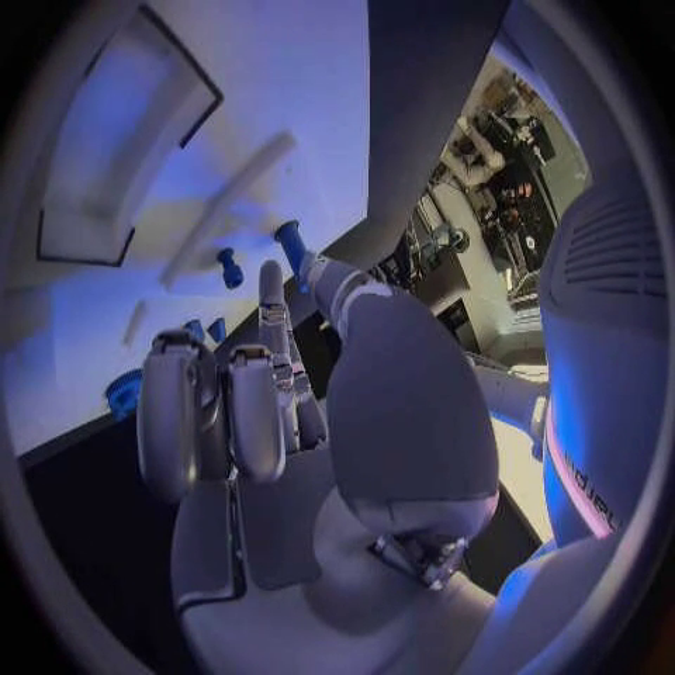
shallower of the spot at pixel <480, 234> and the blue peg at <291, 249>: the blue peg at <291, 249>
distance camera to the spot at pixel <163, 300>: 104 mm
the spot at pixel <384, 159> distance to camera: 134 mm
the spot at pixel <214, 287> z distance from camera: 138 mm
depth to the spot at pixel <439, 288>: 1358 mm
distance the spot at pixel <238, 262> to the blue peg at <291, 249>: 44 mm
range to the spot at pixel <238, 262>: 133 mm
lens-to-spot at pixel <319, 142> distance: 88 mm
